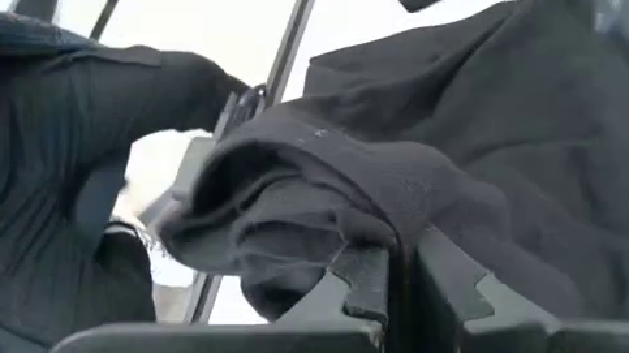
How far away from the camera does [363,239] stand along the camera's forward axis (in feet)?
0.29

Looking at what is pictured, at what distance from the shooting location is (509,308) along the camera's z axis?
6.1 centimetres

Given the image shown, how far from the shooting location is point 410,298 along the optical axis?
0.09 m

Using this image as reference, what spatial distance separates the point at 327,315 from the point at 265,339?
2.6 centimetres

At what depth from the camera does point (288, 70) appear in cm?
34.1

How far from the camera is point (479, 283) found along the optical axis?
68mm

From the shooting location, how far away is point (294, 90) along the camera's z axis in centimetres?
33.3

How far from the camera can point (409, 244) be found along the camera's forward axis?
0.288 ft

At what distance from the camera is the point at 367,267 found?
0.08 meters

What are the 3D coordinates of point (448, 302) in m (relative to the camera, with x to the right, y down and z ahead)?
(0.022, 0.020, 0.067)

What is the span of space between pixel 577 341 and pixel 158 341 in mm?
37

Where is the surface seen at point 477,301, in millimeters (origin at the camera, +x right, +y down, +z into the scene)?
(25, 19, 63)

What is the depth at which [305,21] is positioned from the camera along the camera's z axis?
0.35 metres

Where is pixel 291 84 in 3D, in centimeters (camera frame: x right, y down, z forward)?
(-1.8, -7.4, 33.6)
